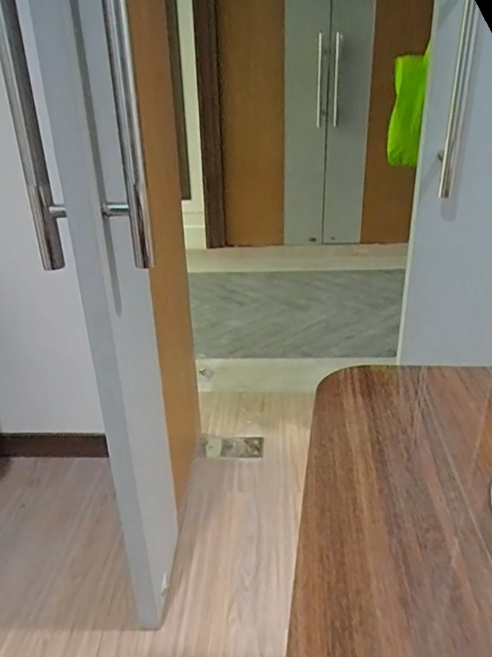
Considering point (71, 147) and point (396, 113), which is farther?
point (396, 113)

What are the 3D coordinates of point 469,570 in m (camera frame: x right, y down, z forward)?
(0.219, 0.237, 0.504)

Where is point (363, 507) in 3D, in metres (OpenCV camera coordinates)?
(0.133, 0.203, 0.584)

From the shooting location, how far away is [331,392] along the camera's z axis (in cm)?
79.8

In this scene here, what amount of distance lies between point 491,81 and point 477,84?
0.115 ft

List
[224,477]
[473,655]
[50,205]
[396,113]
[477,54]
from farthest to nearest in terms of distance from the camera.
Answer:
[224,477]
[396,113]
[477,54]
[50,205]
[473,655]

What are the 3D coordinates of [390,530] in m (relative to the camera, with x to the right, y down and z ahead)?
(0.155, 0.217, 0.553)

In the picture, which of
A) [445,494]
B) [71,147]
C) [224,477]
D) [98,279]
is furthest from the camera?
[224,477]

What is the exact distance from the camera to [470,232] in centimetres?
148.7

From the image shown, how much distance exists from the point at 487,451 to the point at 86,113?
2.390 feet

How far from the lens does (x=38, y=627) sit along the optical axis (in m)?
1.292

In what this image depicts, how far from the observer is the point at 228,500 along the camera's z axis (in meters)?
1.674

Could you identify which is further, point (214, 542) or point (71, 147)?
point (214, 542)

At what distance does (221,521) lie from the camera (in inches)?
62.54

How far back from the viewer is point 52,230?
877 millimetres

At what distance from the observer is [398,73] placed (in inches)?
56.92

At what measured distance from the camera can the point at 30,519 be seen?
65.81 inches

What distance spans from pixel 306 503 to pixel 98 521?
128.7 cm

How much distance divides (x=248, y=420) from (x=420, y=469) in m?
1.464

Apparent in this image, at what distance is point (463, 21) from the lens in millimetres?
1205

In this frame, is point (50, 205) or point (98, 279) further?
point (98, 279)

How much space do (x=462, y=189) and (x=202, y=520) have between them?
4.051 feet

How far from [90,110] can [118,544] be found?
3.971 feet
